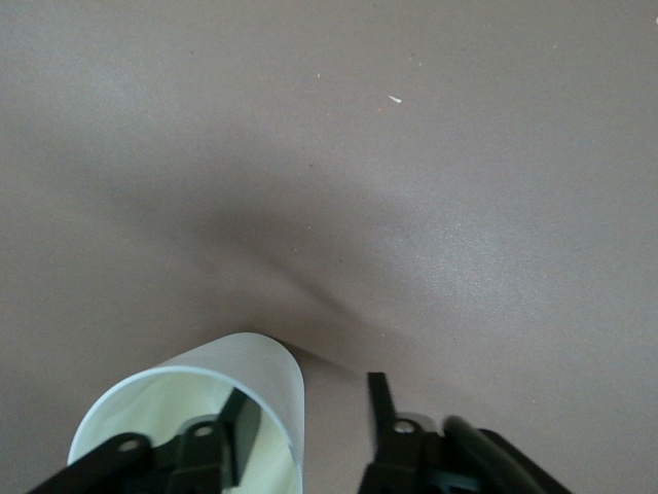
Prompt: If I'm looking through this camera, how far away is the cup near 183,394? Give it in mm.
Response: The camera is 187 millimeters from the cup near 183,394.

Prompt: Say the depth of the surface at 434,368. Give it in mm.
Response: 191 millimeters.

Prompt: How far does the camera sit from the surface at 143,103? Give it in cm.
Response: Roughly 19.4 centimeters.

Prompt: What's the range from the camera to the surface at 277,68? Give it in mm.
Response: The depth is 190 millimeters.

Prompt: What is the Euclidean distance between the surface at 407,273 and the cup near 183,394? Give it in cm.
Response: About 12.1 centimeters.

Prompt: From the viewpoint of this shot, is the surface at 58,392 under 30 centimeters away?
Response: yep

